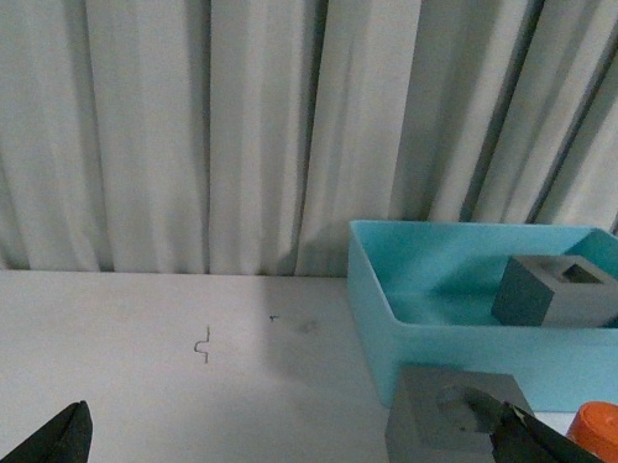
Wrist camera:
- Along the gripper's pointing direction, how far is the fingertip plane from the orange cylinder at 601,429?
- 17.8cm.
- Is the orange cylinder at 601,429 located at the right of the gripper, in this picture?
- Yes.
